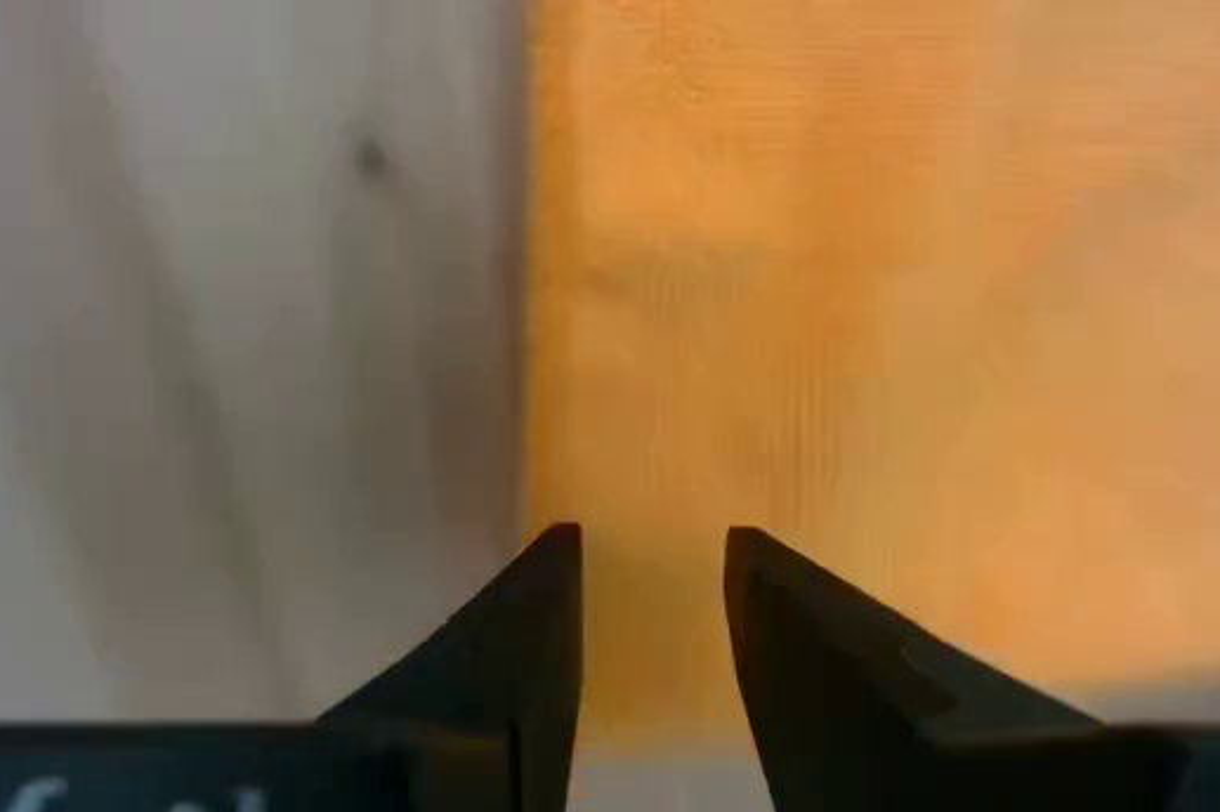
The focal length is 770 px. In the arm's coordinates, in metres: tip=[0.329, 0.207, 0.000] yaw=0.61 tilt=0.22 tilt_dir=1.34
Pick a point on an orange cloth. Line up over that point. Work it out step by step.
Orange cloth: at (940, 239)
Where the gripper would land: (658, 535)
Offset right in the picture ≈ 0.043 m
Offset up in the picture ≈ 0.044 m
Picture right, in the arm's axes = (cos(yaw), sin(yaw)) = (cos(0.61), sin(0.61)) = (0.820, 0.573)
Picture up, in the arm's axes = (-sin(yaw), cos(yaw)) = (-0.573, 0.820)
Move = offset right × picture right + offset up × picture up = 0.043 × (0.820, 0.573) + 0.044 × (-0.573, 0.820) = (0.010, 0.061) m
Goal = tip + move = (0.329, 0.207) + (0.010, 0.061) = (0.339, 0.268) m
Distance to move = √(0.010² + 0.061²) = 0.062 m
Lined up to begin with (within 0.02 m)? 0.062 ≥ 0.02, so no
